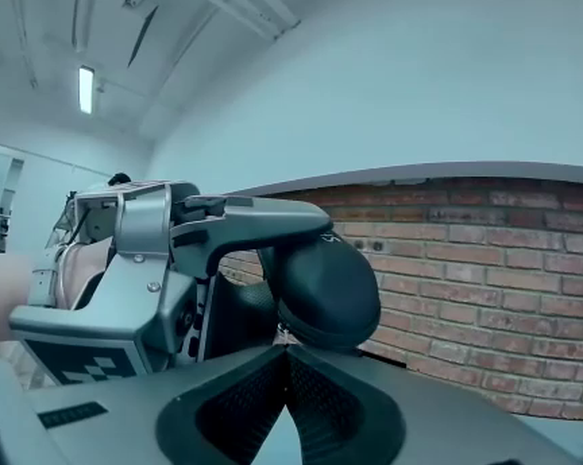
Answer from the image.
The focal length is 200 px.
So how far is the point located at x=320, y=287 from the point at x=230, y=73? 2.44 meters
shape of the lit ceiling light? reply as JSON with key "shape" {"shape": "long narrow rectangle"}
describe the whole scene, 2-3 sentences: A grey mechanical device with a smooth dark rounded part fills the left and middle of the view, with black textured gripper fingers at the bottom. Behind it is a red brick wall below a large pale surface. A lit tube light hangs from the ceiling at upper left.
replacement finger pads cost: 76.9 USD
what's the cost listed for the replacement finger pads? 76.9 USD
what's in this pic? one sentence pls A wide-angle gripper-camera view of a grey mechanical device with a dark rounded part, in a room with a brick wall.
